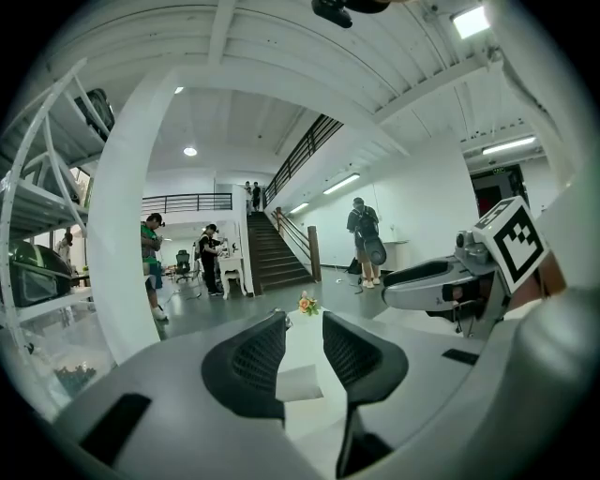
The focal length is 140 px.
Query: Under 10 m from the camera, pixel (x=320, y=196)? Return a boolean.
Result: true
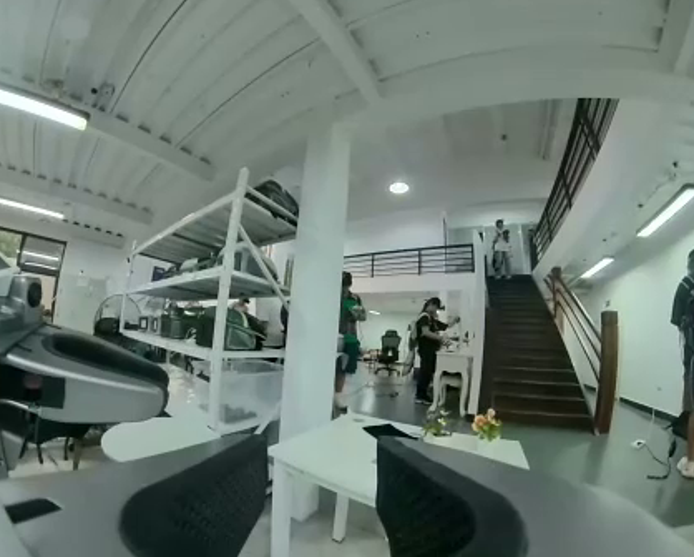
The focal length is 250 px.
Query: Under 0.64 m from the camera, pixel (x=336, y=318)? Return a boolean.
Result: false
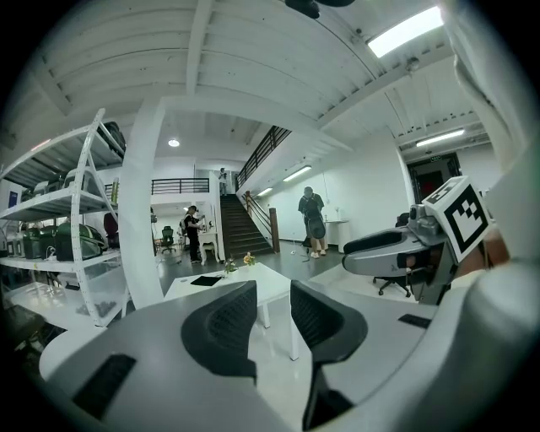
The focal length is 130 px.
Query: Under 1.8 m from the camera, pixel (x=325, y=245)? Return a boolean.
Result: false
